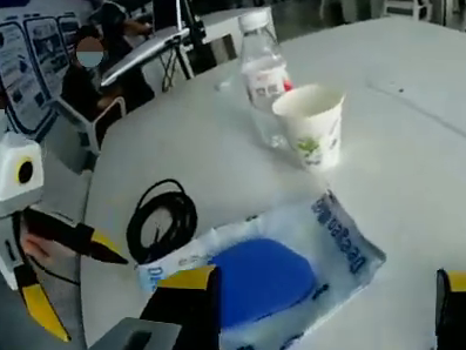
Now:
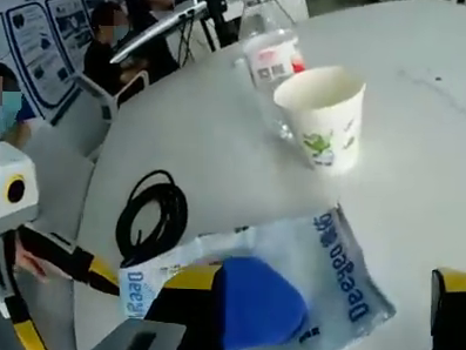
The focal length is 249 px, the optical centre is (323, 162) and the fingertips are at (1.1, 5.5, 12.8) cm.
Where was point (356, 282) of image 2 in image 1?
[352, 242]
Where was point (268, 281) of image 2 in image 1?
[277, 256]
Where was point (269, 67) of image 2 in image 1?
[265, 87]
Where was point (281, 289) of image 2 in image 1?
[290, 261]
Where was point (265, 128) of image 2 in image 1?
[258, 139]
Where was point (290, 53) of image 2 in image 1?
[282, 75]
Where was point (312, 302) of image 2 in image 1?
[318, 266]
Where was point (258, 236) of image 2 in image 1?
[267, 222]
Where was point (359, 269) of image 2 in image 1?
[353, 232]
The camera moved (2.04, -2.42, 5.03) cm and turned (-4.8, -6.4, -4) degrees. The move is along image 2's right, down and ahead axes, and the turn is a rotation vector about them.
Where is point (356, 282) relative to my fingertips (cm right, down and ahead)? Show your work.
In image 1: (352, 242)
Lens distortion: too large to triangulate
Depth by eye ≈ 13.9 cm
Right of the camera ≈ 2.0 cm
Down from the camera ≈ 7.4 cm
From the fingertips = (right, down, depth) - fingertips = (2.0, 7.4, 13.9) - (1.1, 5.5, 12.8) = (0.9, 1.9, 1.1) cm
Between the fingers? no
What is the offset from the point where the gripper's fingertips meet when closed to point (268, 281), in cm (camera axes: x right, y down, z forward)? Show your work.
In image 1: (277, 256)
Lens distortion: too large to triangulate
Depth by eye ≈ 15.7 cm
Right of the camera ≈ -3.8 cm
Down from the camera ≈ 8.3 cm
From the fingertips = (right, down, depth) - fingertips = (-3.8, 8.3, 15.7) - (1.1, 5.5, 12.8) = (-4.9, 2.8, 2.9) cm
Between the fingers? no
